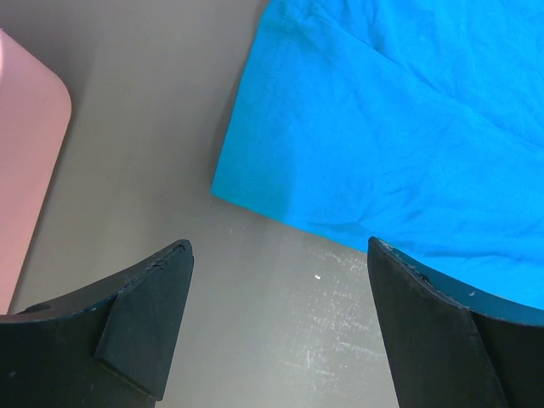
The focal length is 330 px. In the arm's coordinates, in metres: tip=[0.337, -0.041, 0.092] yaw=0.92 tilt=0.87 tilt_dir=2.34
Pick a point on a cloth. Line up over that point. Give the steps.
Cloth: at (388, 119)
Where the gripper would land: (259, 232)
Offset right in the image ≈ 0.085 m
Offset up in the image ≈ 0.076 m
Image right, in the arm's axes = (cos(yaw), sin(yaw)) = (cos(0.92), sin(0.92)) = (0.606, 0.796)
Image up, in the arm's axes = (-sin(yaw), cos(yaw)) = (-0.796, 0.606)
Move = offset right · image right + offset up · image up = 0.085 · (0.606, 0.796) + 0.076 · (-0.796, 0.606) = (-0.009, 0.114) m
New position = tip + move = (0.337, -0.041) + (-0.009, 0.114) = (0.328, 0.073) m
Distance to move = √((-0.009)² + 0.114²) = 0.114 m
Lined up to begin with (within 0.02 m)? 0.114 ≥ 0.02, so no
